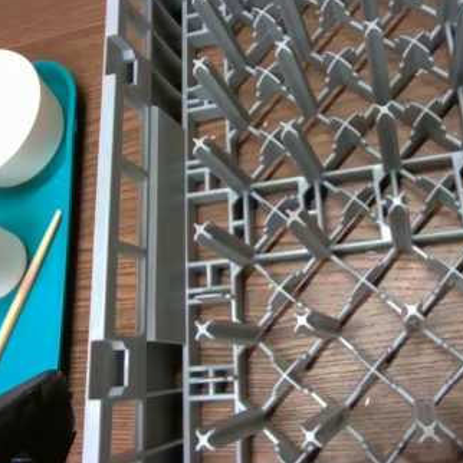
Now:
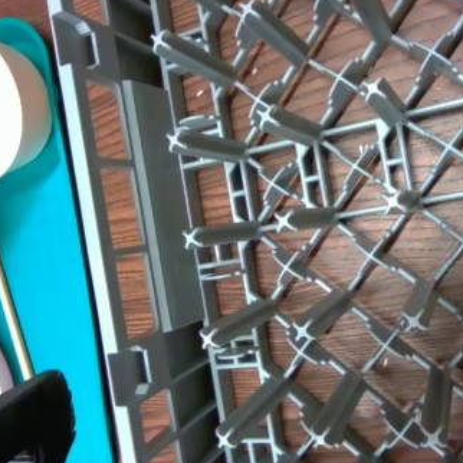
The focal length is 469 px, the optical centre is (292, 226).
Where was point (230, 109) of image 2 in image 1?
[239, 154]
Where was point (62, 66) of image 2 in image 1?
[106, 77]
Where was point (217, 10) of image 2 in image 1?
[241, 70]
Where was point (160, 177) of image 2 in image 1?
[165, 200]
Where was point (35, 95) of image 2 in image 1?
[56, 123]
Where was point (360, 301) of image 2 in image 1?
[345, 336]
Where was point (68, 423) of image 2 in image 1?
on the gripper
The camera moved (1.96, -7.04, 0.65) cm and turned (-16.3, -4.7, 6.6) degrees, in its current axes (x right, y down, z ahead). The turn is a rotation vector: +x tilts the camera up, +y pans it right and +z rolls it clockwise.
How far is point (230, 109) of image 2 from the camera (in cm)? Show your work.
Match in image 1: (239, 154)
Lens distortion: small
With the camera's turn undone = (239, 154) rotated by (16.3, 4.7, -6.6) degrees = (258, 13)
Disparity in y = 13 - 109 = -96 px
Pixels from centre = 13 - 226 = -213 px
Depth = (focal length · move down - pixels from centre · move ahead) / disparity = (469 · (-7.04) - (-213) · 0.65) / (-96) = (-3301.76 - (-138.45)) / (-96) = -3163.31 / (-96) = 33.0 cm
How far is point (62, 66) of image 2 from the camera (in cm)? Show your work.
Match in image 1: (106, 77)
Lens distortion: small
With the camera's turn undone = (106, 77) rotated by (16.3, 4.7, -6.6) degrees = (102, -57)
Disparity in y = -57 - 66 = -123 px
Pixels from centre = -57 - 226 = -283 px
Depth = (focal length · move down - pixels from centre · move ahead) / disparity = (469 · (-7.04) - (-283) · 0.65) / (-123) = (-3301.76 - (-183.95)) / (-123) = -3117.81 / (-123) = 25.3 cm
